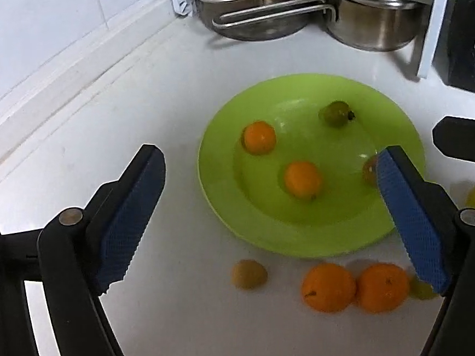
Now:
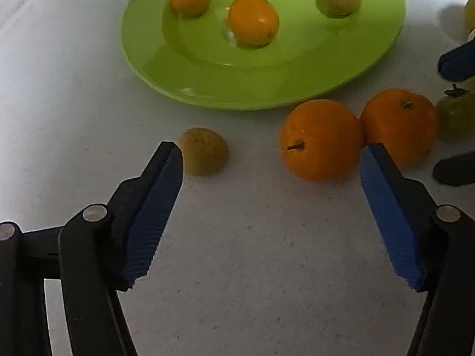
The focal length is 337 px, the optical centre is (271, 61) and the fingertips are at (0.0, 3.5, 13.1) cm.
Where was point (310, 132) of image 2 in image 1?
[321, 287]
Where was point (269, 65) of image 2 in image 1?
[307, 219]
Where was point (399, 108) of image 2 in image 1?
[383, 282]
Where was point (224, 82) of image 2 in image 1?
[271, 227]
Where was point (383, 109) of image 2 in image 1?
[373, 279]
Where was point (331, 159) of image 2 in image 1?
[331, 307]
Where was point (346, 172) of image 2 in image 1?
[338, 311]
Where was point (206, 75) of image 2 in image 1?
[258, 216]
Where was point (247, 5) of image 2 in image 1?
[300, 169]
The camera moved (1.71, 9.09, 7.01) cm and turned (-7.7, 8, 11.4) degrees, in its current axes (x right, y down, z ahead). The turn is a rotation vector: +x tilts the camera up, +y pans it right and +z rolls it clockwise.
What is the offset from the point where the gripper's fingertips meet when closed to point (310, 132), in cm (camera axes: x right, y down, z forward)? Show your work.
Match in image 1: (321, 287)
Lens distortion: too large to triangulate
Depth: about 14.8 cm
Right of the camera = (x - centre x) * depth / focal length = (310 - 271) * 14.8 / 337 = 1.7 cm
Down from the camera = (y - centre y) * depth / focal length = (132 - 61) * 14.8 / 337 = 3.1 cm
From the fingertips = (right, down, depth) - fingertips = (1.7, 3.1, 14.8) - (0.0, 3.5, 13.1) = (1.7, -0.4, 1.7) cm
Between the fingers? no
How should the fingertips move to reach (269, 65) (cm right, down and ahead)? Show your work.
Match in image 1: (307, 219)
Lens distortion: too large to triangulate
Depth: about 21.8 cm
Right of the camera = (x - centre x) * depth / focal length = (269 - 271) * 21.8 / 337 = -0.1 cm
Down from the camera = (y - centre y) * depth / focal length = (65 - 61) * 21.8 / 337 = 0.3 cm
From the fingertips = (right, down, depth) - fingertips = (-0.1, 0.3, 21.8) - (0.0, 3.5, 13.1) = (-0.1, -3.2, 8.7) cm
Between the fingers? no
